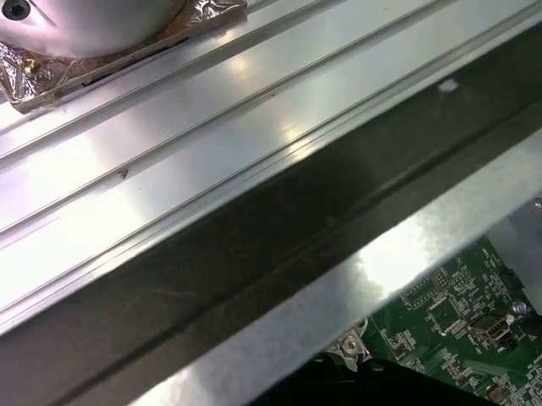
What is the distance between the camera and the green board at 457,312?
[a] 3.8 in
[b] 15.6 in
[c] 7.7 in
c
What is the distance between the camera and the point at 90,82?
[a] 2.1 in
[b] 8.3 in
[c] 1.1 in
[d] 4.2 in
b
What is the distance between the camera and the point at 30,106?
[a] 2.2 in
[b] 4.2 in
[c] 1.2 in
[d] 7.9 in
d
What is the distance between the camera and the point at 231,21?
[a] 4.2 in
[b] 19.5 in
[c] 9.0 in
c
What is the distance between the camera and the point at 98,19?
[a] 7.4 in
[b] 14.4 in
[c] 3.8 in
a
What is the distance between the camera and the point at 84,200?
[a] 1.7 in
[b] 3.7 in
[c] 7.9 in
c
